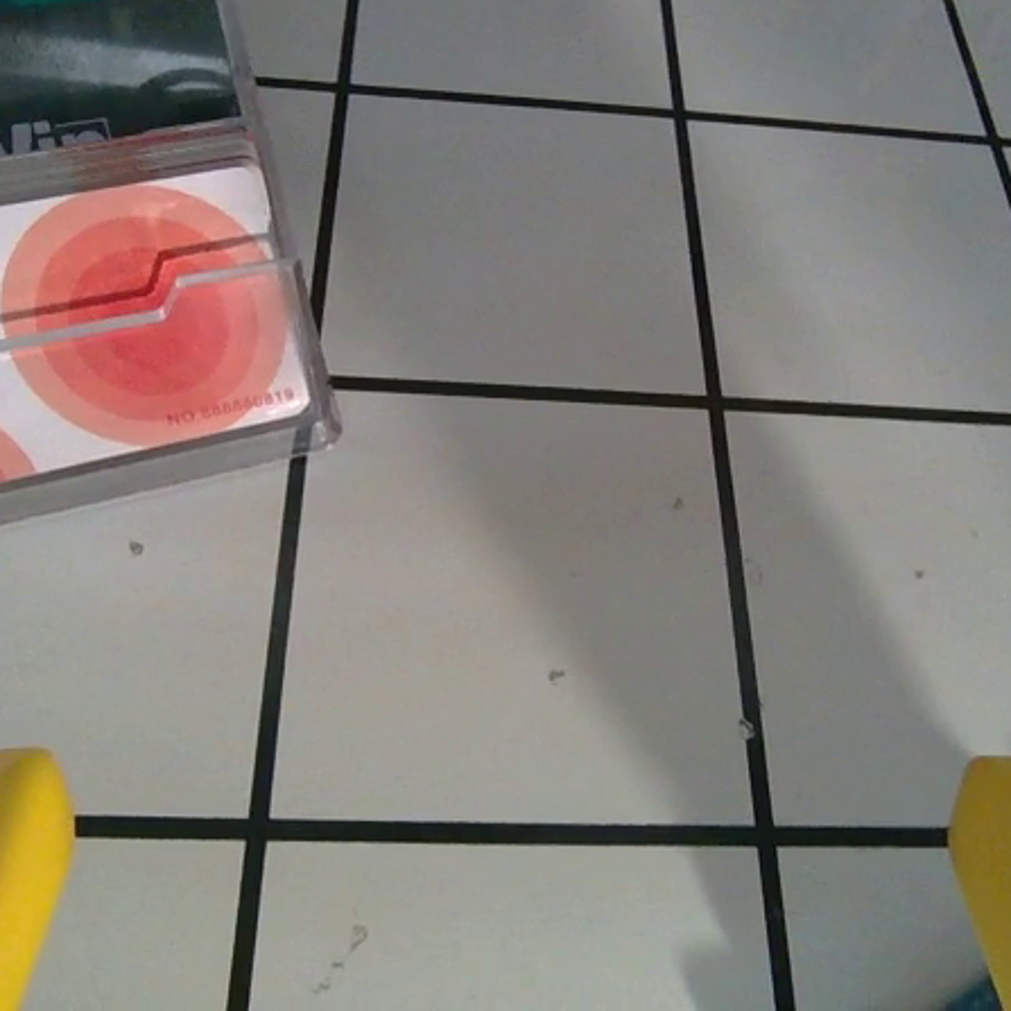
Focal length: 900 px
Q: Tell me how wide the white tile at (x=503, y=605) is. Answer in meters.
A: Approximately 0.093 m
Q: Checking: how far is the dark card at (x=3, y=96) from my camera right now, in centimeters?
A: Approximately 17.8 cm
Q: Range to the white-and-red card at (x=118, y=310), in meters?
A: Approximately 0.173 m
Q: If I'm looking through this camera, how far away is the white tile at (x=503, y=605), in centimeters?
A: Approximately 19.4 cm
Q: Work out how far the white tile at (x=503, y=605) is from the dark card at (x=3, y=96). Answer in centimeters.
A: Approximately 14.6 cm
